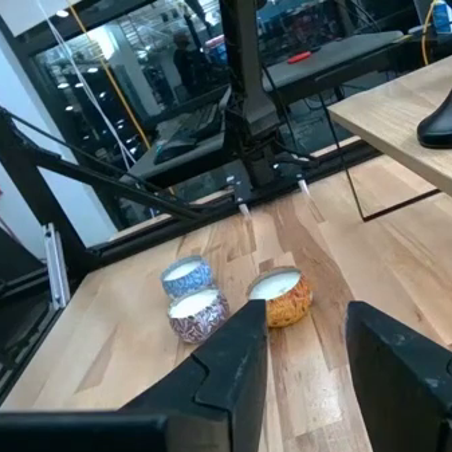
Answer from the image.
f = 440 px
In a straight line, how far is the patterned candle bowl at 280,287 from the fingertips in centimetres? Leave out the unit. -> 30.3
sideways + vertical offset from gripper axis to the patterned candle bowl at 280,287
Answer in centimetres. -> left: 0.4, down: 12.8
